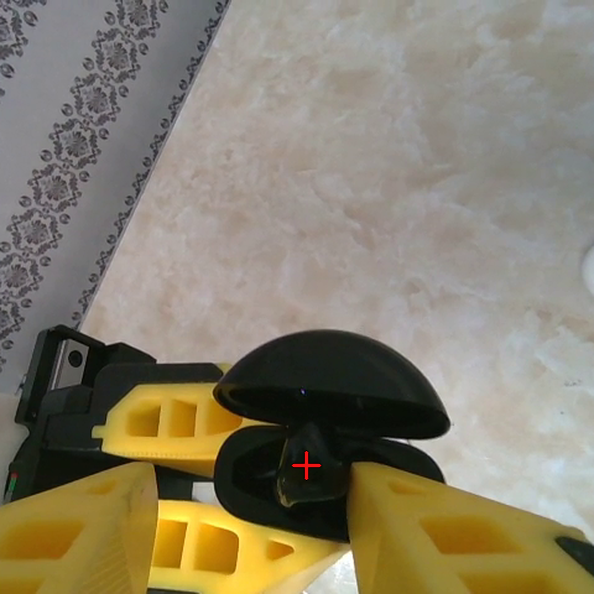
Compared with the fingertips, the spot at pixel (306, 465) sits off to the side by 1.1 centimetres right.
